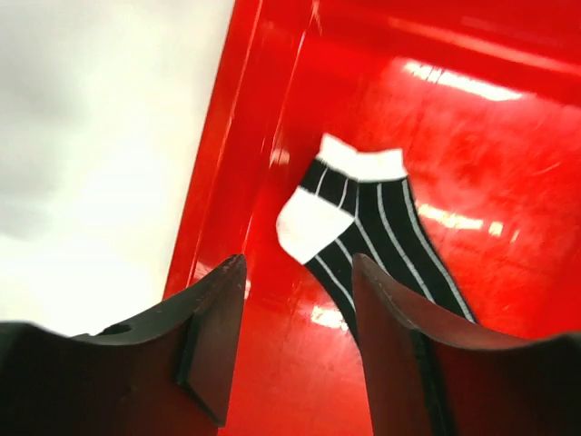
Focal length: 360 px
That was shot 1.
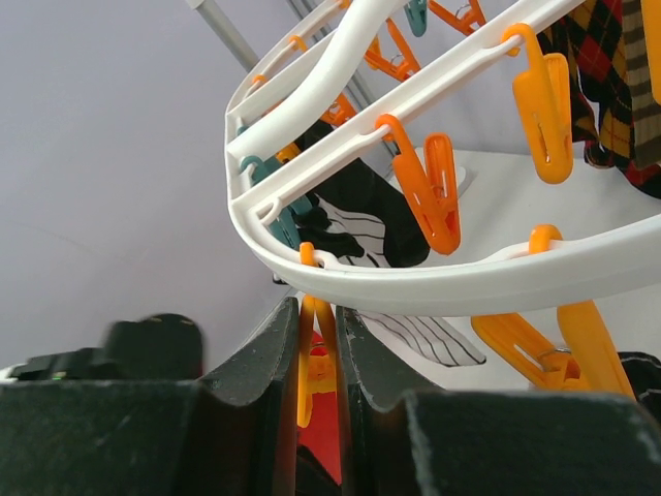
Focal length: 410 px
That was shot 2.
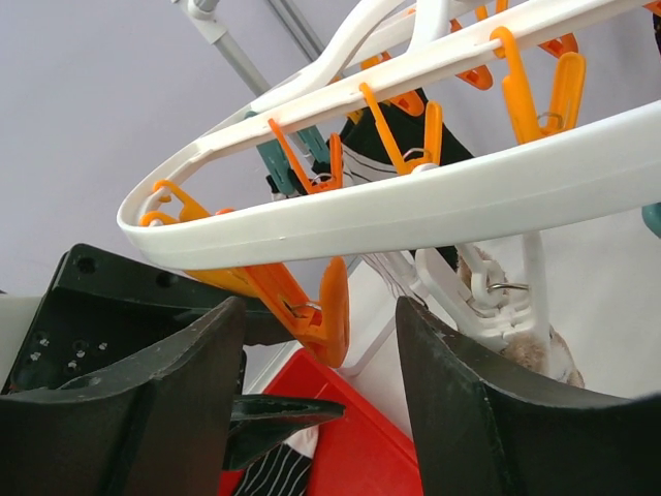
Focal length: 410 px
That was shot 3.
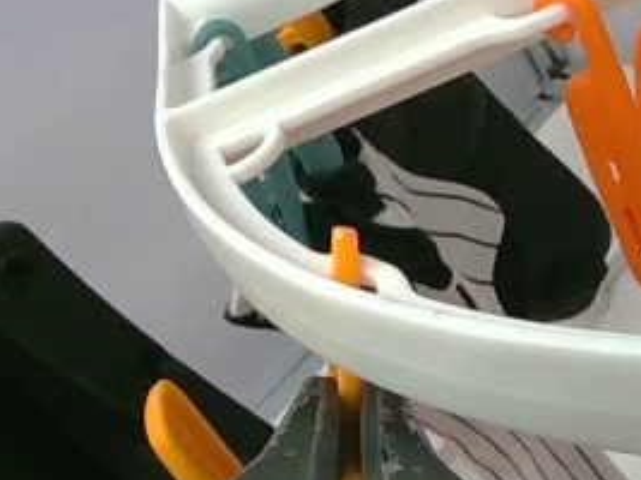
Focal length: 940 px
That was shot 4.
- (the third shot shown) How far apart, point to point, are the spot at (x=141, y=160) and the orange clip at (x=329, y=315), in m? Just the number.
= 0.603
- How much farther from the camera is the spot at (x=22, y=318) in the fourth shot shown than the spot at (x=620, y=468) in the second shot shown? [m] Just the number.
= 0.157
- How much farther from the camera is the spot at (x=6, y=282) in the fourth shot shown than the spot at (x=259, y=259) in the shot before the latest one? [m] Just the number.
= 0.056
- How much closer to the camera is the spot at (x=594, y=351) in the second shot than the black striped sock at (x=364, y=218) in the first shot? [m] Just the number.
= 0.115
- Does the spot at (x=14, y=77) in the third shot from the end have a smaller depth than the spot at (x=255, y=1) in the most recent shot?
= No.
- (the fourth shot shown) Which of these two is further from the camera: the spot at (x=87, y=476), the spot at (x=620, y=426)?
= spot at (x=87, y=476)
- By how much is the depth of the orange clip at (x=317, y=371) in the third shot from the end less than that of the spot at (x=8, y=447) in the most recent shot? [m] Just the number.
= 0.057
